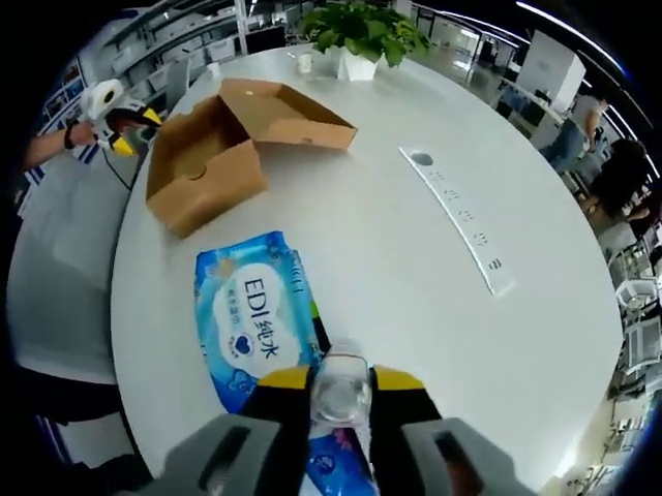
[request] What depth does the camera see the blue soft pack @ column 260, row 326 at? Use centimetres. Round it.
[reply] Depth: 18 cm.
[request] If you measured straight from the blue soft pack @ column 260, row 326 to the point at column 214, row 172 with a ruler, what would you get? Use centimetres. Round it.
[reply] Approximately 19 cm.
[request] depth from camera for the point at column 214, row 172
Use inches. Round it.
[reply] I'd say 8 in.
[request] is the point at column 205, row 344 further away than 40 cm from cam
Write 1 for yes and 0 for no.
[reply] 0
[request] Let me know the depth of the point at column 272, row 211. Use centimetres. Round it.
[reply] I'd say 27 cm.
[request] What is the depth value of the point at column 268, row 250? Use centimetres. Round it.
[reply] It's roughly 21 cm from the lens.
